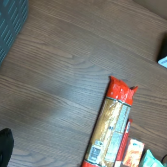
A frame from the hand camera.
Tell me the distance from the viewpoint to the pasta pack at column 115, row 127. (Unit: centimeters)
Approximately 41.2 cm.

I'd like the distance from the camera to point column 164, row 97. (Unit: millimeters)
Approximately 494 mm.

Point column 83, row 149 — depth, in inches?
Approximately 16.7 in.

